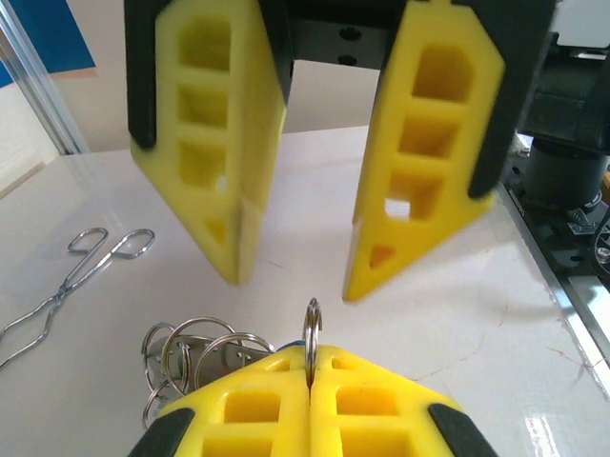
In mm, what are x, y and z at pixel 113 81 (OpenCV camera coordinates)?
(-349, -267, 677)

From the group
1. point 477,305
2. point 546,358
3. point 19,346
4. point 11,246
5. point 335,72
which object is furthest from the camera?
point 335,72

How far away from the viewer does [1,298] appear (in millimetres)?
387

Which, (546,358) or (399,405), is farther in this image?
(546,358)

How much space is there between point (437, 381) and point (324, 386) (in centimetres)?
20.9

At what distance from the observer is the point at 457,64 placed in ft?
0.232

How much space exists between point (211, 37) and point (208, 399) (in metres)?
0.070

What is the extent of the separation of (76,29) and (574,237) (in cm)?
77.6

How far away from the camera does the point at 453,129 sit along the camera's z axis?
73 mm

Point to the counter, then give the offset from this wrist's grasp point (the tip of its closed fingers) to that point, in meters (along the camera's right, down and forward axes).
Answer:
[457,315], offset (0.116, 0.033, 0.193)

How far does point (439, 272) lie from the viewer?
1.066 ft

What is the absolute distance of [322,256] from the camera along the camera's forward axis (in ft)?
1.196

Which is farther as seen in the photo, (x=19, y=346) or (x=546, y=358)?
(x=19, y=346)

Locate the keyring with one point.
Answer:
(312,327)

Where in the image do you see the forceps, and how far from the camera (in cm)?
[91,249], 42.9 cm

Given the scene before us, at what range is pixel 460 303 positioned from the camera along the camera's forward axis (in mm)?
296

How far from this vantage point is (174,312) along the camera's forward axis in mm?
334

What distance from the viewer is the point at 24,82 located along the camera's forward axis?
66.3 centimetres

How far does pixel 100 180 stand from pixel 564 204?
60.8 centimetres

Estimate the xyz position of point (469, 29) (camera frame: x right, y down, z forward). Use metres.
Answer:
(0.029, -0.036, 0.066)
